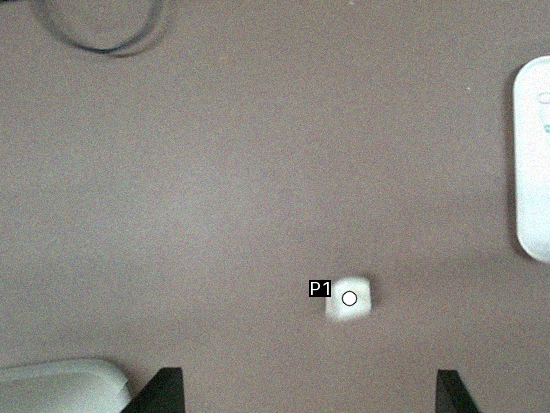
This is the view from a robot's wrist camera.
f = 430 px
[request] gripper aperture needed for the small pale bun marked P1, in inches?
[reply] 2.0 inches
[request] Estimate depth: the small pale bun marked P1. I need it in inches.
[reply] 18.9 inches
